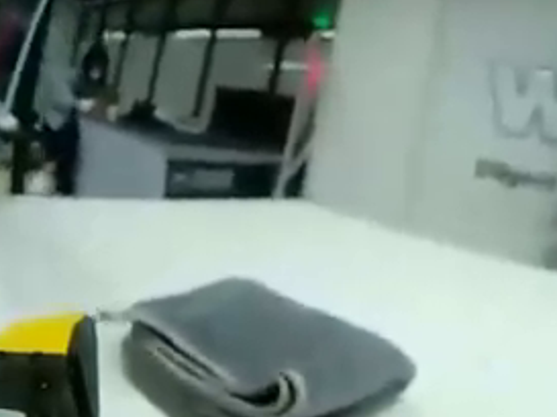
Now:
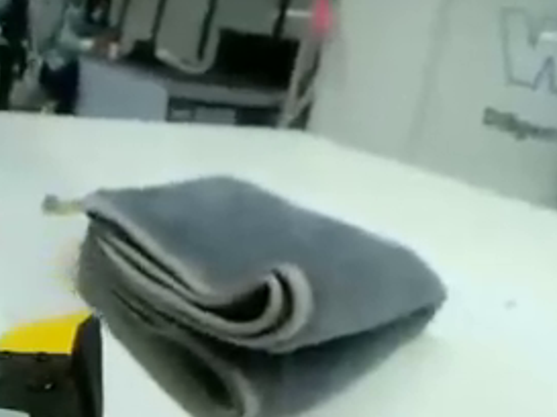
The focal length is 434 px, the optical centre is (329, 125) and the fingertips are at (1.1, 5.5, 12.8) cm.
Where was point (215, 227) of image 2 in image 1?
[232, 325]
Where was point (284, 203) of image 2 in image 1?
[287, 300]
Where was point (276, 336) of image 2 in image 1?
[285, 414]
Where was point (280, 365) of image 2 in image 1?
out of view
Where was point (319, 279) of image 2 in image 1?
[316, 370]
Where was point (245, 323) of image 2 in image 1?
[263, 407]
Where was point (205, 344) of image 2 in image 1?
out of view
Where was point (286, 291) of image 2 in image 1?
[291, 388]
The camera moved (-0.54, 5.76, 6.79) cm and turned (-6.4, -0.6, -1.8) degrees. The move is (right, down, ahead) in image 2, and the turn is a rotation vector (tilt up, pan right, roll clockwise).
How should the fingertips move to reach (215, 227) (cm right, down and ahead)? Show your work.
Match in image 1: (232, 325)
Lens distortion: too large to triangulate
Depth ≈ 25.5 cm
Right of the camera ≈ -7.0 cm
Down from the camera ≈ 6.3 cm
From the fingertips = (right, down, depth) - fingertips = (-7.0, 6.3, 25.5) - (1.1, 5.5, 12.8) = (-8.1, 0.8, 12.7) cm
Between the fingers? no
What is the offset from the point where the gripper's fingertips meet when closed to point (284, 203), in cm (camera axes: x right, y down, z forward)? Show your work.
Match in image 1: (287, 300)
Lens distortion: too large to triangulate
Depth ≈ 32.4 cm
Right of the camera = (x - centre x) × depth / focal length = (284 - 329) × 32.4 / 434 = -3.4 cm
Down from the camera = (y - centre y) × depth / focal length = (203 - 125) × 32.4 / 434 = 5.8 cm
From the fingertips = (right, down, depth) - fingertips = (-3.4, 5.8, 32.4) - (1.1, 5.5, 12.8) = (-4.5, 0.3, 19.6) cm
Between the fingers? no
